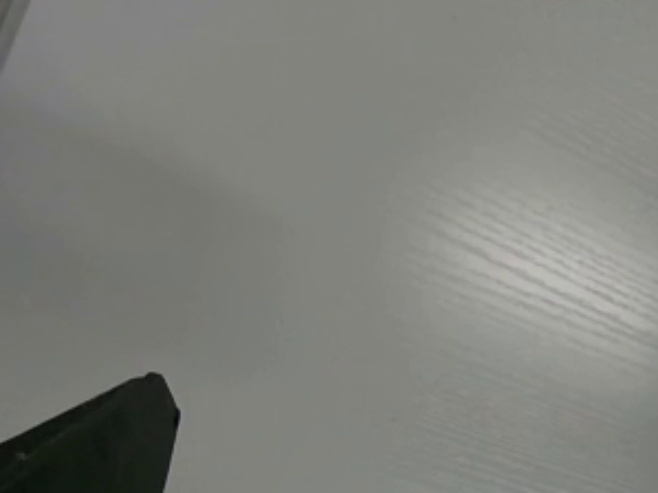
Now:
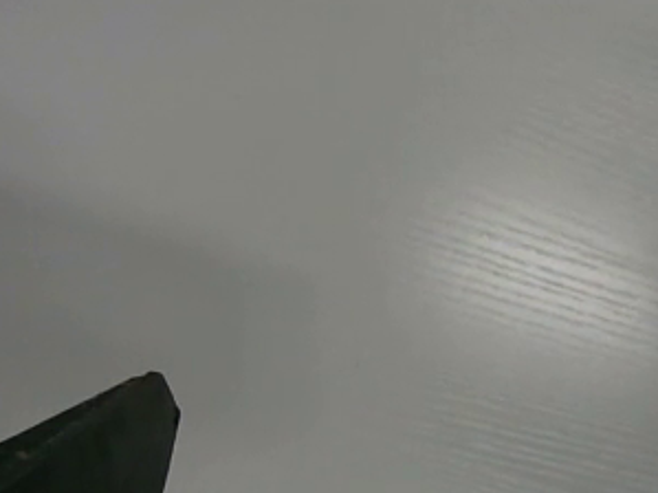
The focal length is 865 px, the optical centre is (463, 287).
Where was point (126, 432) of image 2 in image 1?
on the gripper
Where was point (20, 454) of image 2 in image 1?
on the gripper
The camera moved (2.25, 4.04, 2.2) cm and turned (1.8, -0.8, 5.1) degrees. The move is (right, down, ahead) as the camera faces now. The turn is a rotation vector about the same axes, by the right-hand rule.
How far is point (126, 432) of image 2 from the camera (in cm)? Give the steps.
In image 1: it moves with the camera, so can't triangulate
Depth ≈ 12.9 cm
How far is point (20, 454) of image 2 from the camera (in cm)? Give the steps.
In image 1: it moves with the camera, so can't triangulate
Depth ≈ 10.5 cm
